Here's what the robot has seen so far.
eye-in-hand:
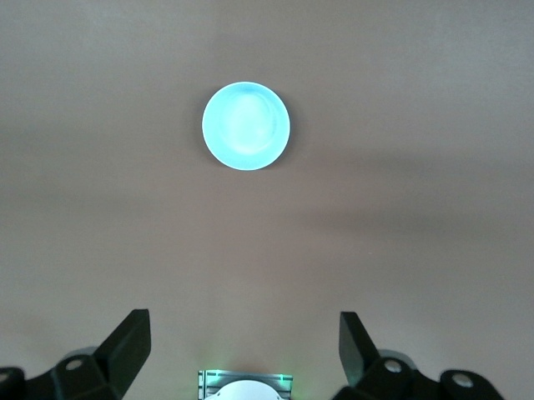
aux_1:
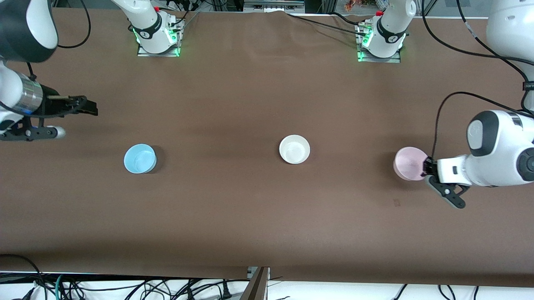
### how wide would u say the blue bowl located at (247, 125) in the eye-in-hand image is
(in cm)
12.2

